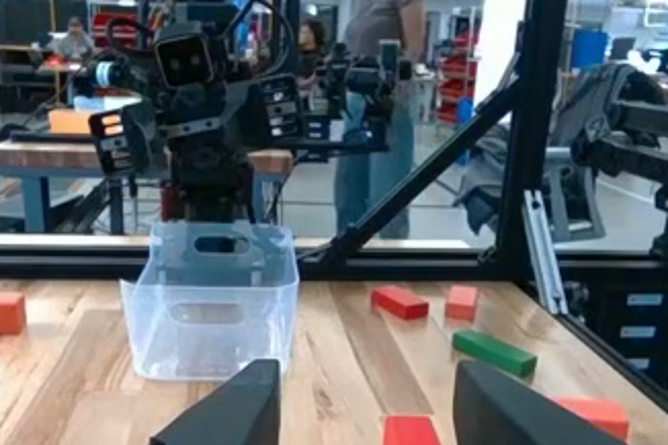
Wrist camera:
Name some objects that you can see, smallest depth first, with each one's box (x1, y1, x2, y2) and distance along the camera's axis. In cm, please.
- clear plastic bin: [121, 221, 299, 381]; 50.0 cm
- red block: [371, 285, 428, 320]; 67.5 cm
- red block: [445, 285, 477, 322]; 69.1 cm

